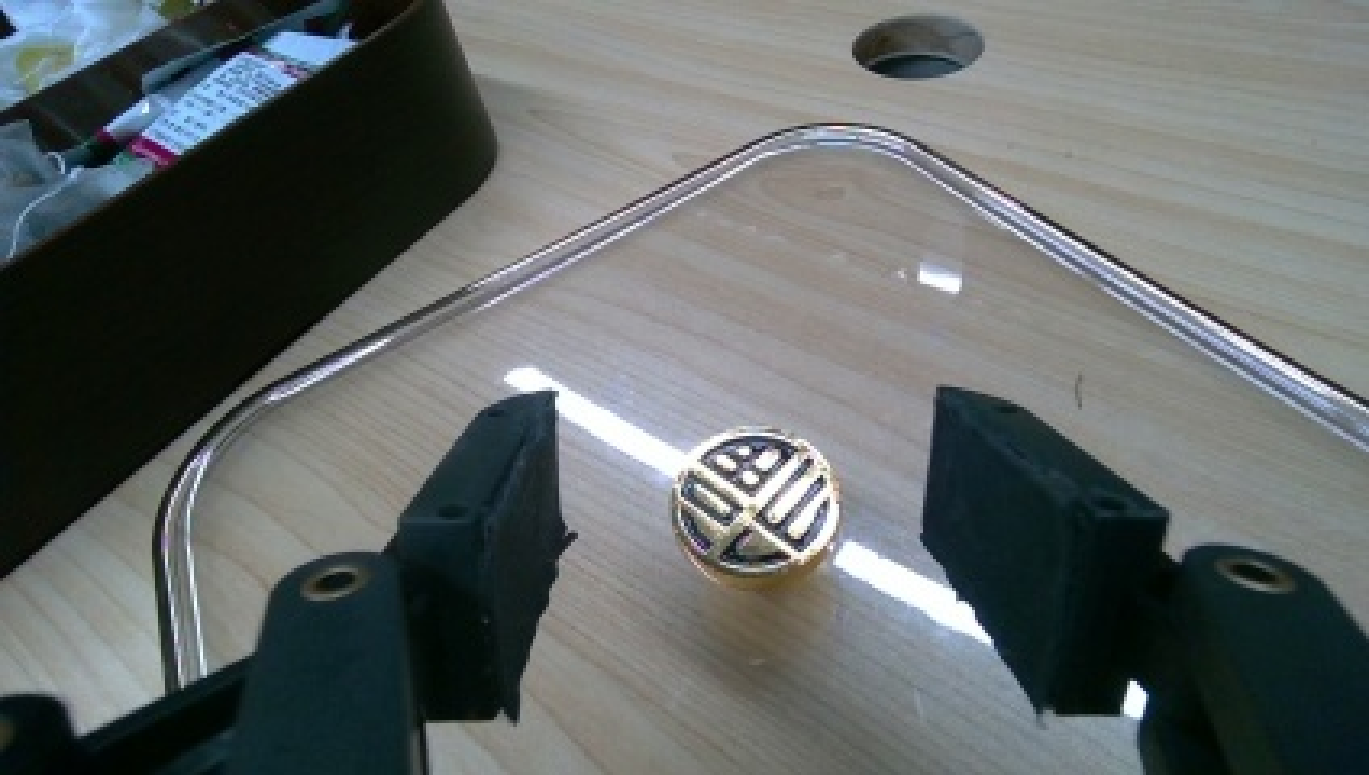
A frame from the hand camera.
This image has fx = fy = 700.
Q1. Would the round gold knob go between two walls 2 in apart? Return JSON.
A1. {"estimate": true}

Q2. Find the distance between the round gold knob and the camera. [inches] Return JSON.
A2. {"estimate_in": 5.3}

